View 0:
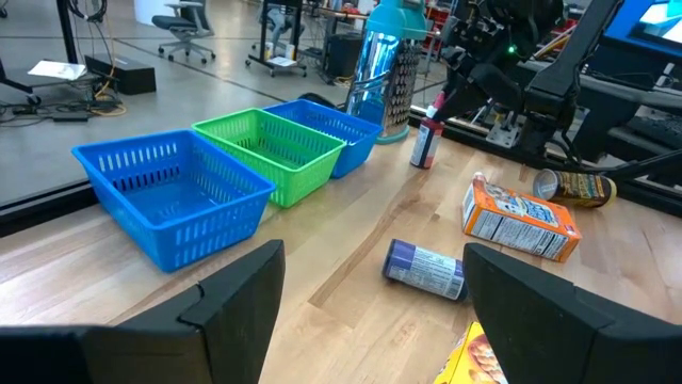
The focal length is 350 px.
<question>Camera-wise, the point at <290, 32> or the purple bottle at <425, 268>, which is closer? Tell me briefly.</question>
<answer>The purple bottle at <425, 268>, it seems.</answer>
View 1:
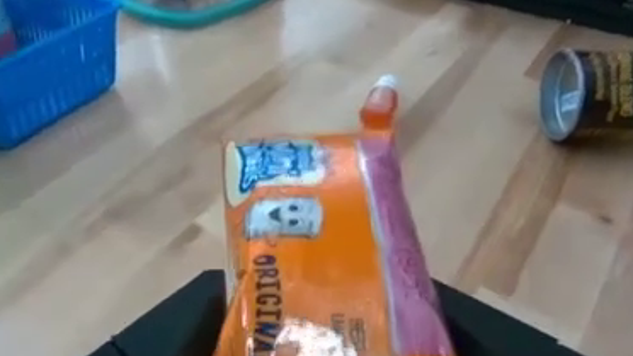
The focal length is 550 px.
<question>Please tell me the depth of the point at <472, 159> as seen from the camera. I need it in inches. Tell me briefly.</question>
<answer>Estimated at 12.4 inches.</answer>
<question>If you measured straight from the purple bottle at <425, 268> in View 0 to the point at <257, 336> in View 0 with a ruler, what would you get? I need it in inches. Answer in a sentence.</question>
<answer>The distance is about 10.9 inches.</answer>
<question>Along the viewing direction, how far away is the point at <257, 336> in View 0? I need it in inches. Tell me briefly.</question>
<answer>Roughly 3.3 inches.</answer>
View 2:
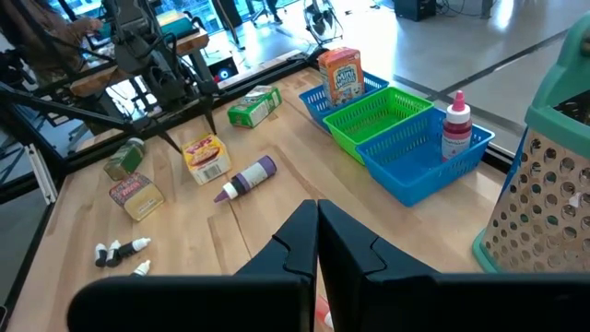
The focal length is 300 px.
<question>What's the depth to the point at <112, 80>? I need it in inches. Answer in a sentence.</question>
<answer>I'd estimate 61.1 inches.</answer>
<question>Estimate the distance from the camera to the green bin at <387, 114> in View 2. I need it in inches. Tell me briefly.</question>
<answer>22.6 inches from the camera.</answer>
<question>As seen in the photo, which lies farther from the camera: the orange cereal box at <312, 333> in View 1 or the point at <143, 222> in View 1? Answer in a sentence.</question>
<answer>The point at <143, 222> in View 1 is more distant.</answer>
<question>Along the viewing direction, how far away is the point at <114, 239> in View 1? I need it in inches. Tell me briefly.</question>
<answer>10.3 inches.</answer>
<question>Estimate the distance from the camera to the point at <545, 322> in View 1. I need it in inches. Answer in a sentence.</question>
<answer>It's roughly 9.2 inches from the lens.</answer>
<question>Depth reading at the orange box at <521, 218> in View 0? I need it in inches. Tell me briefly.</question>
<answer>17.1 inches, roughly.</answer>
